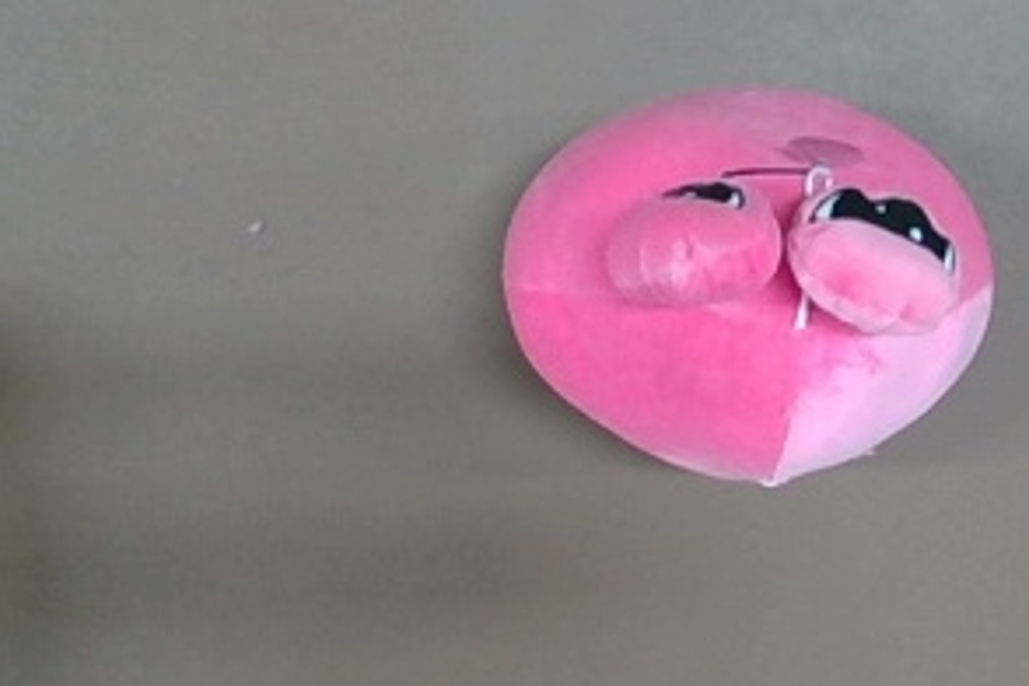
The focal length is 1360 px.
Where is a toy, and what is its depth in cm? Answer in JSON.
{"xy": [747, 278], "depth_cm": 41.5}
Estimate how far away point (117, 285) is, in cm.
61.4
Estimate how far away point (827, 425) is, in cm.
48.6
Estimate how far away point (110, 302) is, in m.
0.615
